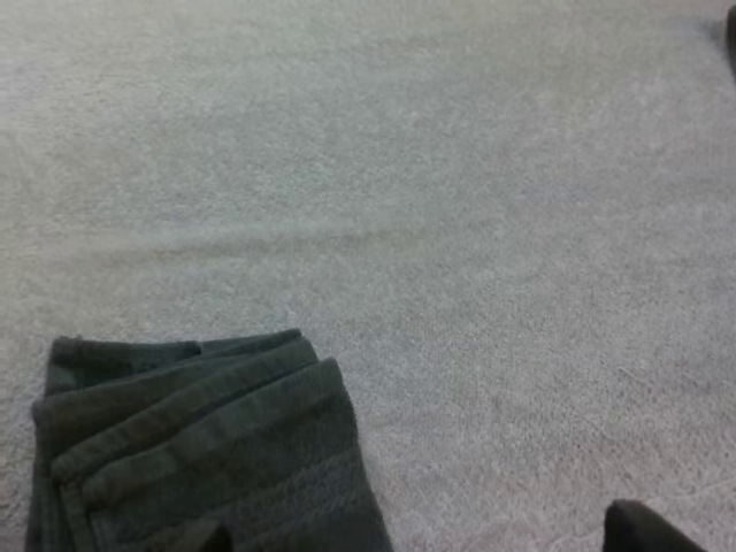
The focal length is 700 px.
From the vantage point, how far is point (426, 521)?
0.346 meters

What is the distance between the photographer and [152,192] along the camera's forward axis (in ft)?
1.280

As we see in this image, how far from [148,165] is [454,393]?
213 millimetres

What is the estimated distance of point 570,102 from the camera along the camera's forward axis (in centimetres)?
45.1

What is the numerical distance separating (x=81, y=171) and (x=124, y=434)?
15.7 centimetres

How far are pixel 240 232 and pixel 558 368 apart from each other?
0.190 meters

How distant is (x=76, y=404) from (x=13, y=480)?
50 mm

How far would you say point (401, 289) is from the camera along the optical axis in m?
0.388

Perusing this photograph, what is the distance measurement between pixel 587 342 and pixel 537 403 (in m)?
0.047

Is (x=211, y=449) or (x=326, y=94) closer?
(x=211, y=449)

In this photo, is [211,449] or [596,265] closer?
[211,449]

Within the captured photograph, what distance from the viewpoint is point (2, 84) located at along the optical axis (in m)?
0.407

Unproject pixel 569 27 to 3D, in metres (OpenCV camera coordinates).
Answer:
(0.125, -0.176, 0.474)

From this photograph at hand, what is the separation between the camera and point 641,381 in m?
0.389

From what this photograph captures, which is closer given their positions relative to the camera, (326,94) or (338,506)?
(338,506)

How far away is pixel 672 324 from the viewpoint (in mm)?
404

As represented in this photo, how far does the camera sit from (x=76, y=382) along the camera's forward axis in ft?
1.111

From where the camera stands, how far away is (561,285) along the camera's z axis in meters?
0.403

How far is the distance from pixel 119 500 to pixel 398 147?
24.3 cm

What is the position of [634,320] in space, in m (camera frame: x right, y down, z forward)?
(0.143, 0.018, 0.402)

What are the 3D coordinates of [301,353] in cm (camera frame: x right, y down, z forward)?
(-4.0, 3.2, 34.9)
